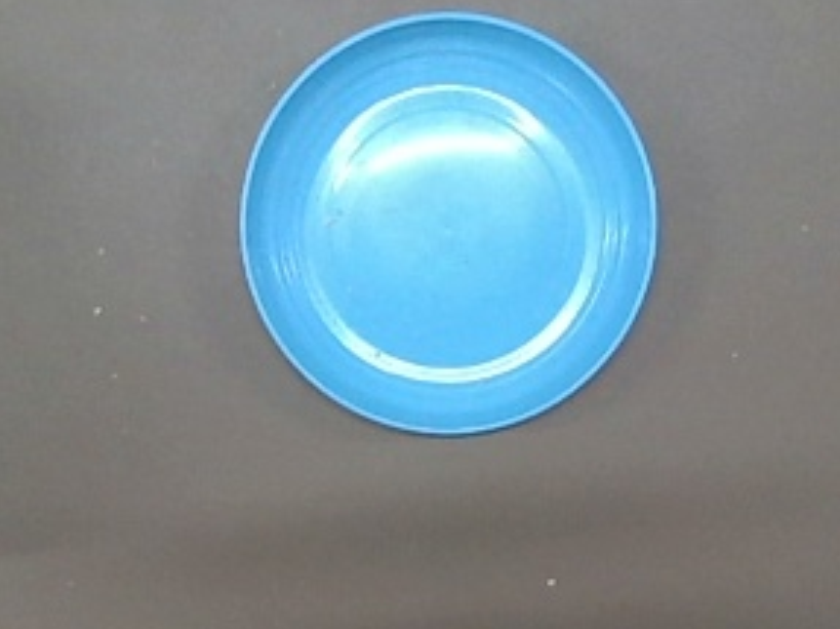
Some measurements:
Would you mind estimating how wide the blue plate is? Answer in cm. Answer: 19.8 centimeters
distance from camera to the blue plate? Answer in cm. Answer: 55.6 centimeters
